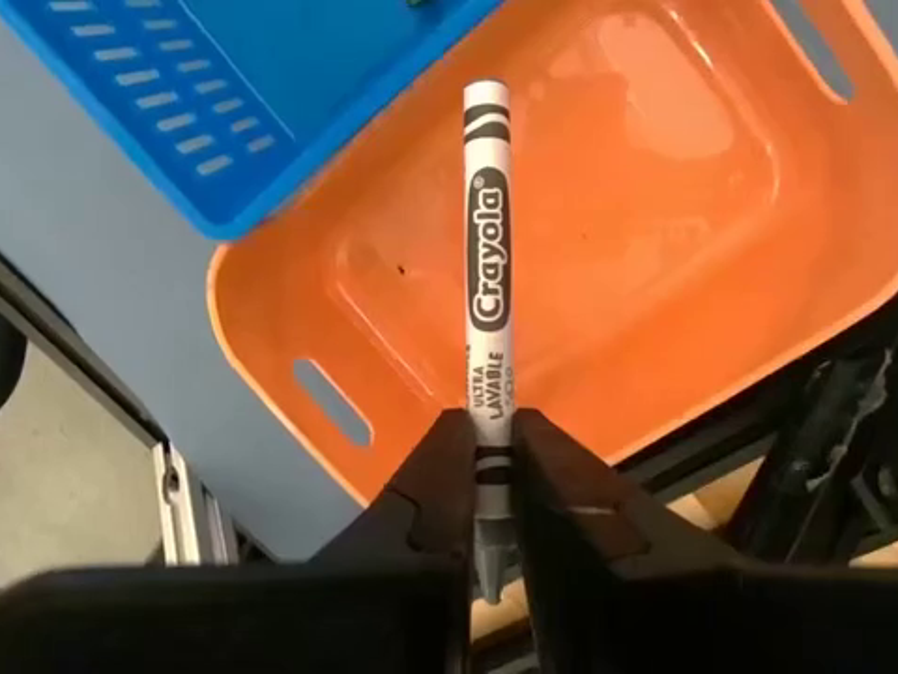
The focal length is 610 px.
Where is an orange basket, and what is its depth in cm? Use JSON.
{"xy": [728, 197], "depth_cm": 17.5}
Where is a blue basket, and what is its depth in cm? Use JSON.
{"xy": [229, 85], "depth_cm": 18.3}
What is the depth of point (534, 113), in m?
0.177
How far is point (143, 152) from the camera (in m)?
0.145
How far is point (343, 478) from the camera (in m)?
0.168
